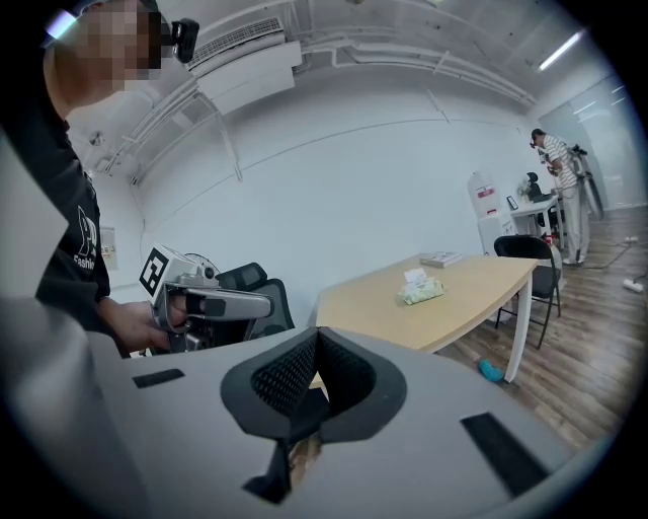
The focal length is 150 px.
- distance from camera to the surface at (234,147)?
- About 136 centimeters.
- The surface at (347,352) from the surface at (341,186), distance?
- I get 144 centimeters.
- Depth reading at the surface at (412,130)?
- The camera is 127 centimeters from the surface at (412,130).
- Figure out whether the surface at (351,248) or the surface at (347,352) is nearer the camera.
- Looks like the surface at (347,352).
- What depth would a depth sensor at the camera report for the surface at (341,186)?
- The surface at (341,186) sits about 133 centimeters away.
